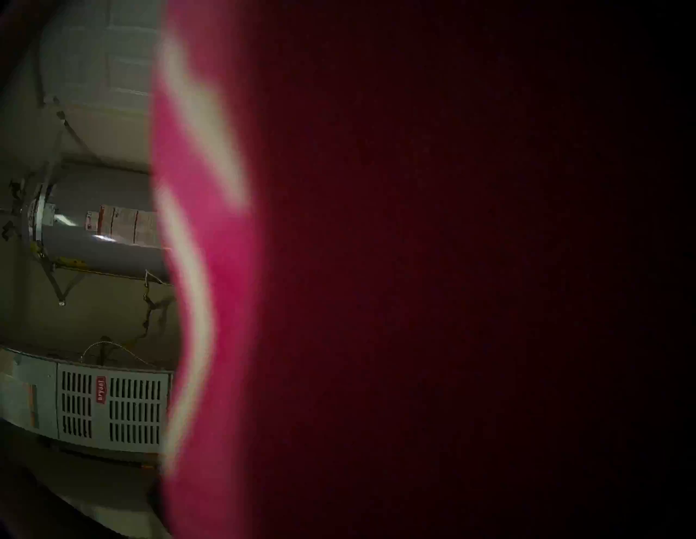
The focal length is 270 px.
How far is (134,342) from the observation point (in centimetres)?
148.8

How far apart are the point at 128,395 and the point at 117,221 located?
0.869 meters

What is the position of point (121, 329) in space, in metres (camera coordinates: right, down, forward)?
(-1.425, 0.390, 1.471)

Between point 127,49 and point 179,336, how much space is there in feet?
5.268

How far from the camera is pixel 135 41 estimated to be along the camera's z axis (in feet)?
2.509

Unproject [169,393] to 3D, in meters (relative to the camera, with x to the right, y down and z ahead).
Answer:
(-0.766, 0.547, 1.029)

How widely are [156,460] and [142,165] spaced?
1742 millimetres

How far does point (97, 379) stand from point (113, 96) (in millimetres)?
1292

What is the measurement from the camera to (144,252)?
51.18 inches

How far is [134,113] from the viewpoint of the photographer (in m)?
1.102

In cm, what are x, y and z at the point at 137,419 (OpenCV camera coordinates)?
(-87.6, 63.8, 92.9)

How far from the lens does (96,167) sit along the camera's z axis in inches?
50.08

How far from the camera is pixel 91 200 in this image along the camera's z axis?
3.778 ft

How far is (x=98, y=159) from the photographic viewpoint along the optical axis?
129.6cm

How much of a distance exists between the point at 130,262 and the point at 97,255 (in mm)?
187

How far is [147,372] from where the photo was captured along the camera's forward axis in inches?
39.64

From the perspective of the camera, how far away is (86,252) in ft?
3.891
